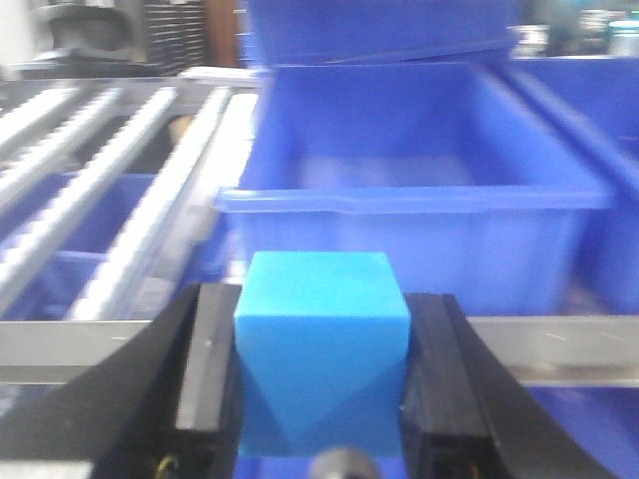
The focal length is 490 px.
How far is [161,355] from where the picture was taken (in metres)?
0.085

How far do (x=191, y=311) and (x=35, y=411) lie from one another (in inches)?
1.51

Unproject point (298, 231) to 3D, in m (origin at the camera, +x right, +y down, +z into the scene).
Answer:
(-0.009, 0.014, 0.472)

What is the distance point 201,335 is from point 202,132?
1016mm

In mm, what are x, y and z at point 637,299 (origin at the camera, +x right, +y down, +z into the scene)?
(337, 85, 507)

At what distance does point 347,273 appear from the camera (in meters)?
0.111

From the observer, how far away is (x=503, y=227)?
0.465 m

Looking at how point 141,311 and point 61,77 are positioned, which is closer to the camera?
point 141,311

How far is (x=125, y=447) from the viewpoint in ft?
0.212

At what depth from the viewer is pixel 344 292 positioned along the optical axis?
0.103 meters

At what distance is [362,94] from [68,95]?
2.785 ft

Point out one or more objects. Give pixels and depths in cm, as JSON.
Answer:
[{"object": "bright blue block", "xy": [321, 349], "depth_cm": 9.8}]

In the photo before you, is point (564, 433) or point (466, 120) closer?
point (564, 433)

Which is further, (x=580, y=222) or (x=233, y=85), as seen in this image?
(x=233, y=85)

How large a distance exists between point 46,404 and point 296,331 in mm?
44

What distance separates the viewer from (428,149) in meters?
0.869

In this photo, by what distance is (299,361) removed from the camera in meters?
0.099

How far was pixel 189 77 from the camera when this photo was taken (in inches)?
49.61
